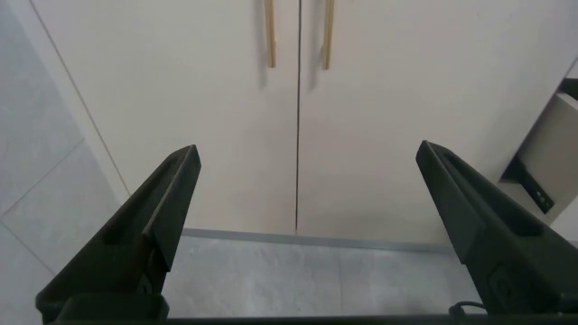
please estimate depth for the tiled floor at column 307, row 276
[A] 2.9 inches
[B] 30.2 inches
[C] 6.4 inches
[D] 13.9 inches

[B]

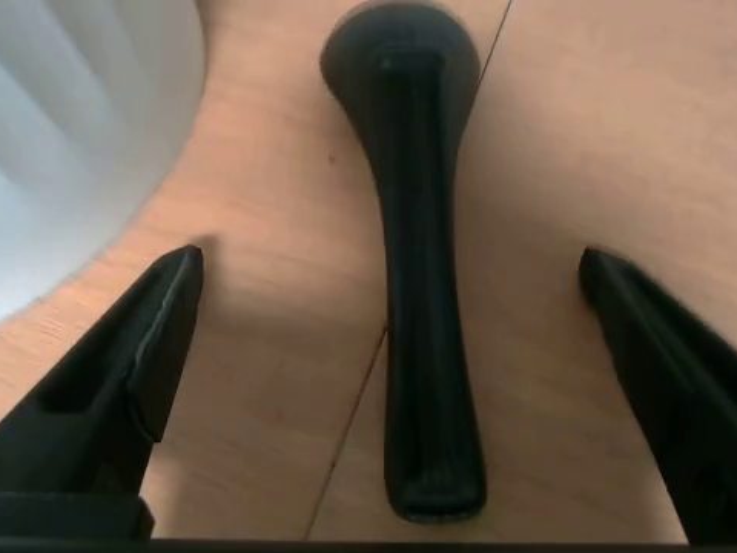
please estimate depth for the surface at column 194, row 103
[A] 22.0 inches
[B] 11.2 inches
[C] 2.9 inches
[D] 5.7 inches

[D]

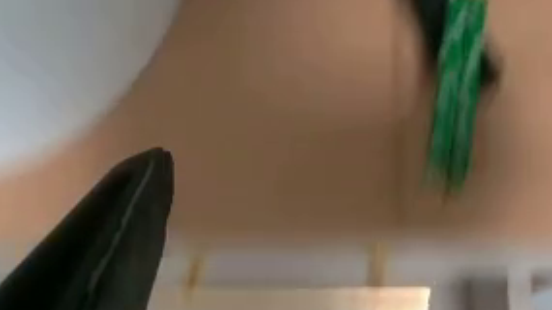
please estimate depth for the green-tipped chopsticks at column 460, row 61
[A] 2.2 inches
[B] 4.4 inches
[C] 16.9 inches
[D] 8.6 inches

[D]

